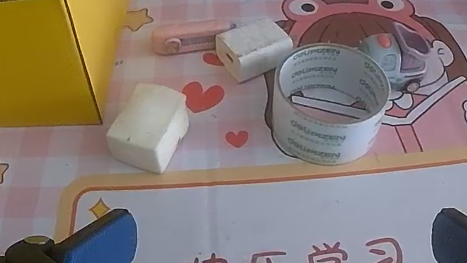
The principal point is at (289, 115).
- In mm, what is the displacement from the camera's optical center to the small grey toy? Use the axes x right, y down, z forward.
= (88, -35, 356)
